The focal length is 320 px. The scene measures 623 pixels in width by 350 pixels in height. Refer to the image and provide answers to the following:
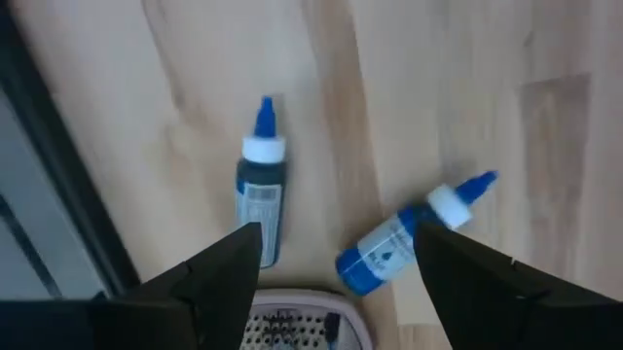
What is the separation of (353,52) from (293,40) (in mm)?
39

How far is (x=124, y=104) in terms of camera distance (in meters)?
0.232

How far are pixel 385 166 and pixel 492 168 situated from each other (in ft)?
0.231

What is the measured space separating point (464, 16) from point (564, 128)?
95 millimetres

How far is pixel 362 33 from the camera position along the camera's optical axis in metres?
0.194

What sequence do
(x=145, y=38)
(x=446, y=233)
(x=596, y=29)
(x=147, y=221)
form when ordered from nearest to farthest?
(x=446, y=233)
(x=596, y=29)
(x=145, y=38)
(x=147, y=221)

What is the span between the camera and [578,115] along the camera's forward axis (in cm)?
19.3

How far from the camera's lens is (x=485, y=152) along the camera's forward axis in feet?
0.683

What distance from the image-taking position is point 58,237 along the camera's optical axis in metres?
0.278

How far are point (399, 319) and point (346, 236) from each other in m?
0.091

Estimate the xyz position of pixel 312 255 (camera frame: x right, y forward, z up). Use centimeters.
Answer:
(0.0, 25.4, -6.2)

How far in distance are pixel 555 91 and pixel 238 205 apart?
21.2 cm

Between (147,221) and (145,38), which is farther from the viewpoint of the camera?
(147,221)

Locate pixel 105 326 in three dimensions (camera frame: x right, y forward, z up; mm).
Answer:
(-24, 36, -17)

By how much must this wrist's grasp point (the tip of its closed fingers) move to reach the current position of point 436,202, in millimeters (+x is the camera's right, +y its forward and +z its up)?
(68, 91, 3)

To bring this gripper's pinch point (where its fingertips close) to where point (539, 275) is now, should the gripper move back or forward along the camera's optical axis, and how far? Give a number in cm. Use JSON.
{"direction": "back", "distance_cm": 4.3}

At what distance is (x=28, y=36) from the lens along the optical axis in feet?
0.732

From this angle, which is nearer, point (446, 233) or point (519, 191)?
point (446, 233)

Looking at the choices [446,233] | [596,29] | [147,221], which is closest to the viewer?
[446,233]

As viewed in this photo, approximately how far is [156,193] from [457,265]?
24.0cm

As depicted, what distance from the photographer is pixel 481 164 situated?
211 mm

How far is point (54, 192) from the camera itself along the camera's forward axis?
0.255 metres

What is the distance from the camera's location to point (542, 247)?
22.6 cm

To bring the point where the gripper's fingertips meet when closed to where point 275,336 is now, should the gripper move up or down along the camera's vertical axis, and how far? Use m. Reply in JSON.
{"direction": "down", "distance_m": 0.096}

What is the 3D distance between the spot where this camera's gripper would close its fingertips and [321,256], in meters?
0.151

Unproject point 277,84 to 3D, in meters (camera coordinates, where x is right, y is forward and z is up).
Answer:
(-0.024, 0.211, 0.063)

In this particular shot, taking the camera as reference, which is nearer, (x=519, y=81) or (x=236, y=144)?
(x=519, y=81)
